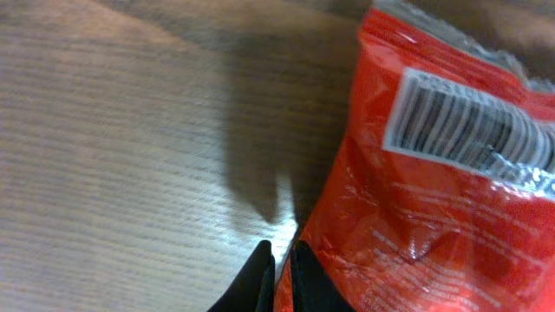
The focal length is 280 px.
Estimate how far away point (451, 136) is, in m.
0.084
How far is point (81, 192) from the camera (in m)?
0.114
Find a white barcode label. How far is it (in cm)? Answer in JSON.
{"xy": [455, 126], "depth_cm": 8.3}
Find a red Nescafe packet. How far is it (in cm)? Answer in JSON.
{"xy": [428, 235], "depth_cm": 9.2}
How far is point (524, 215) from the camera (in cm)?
8.7
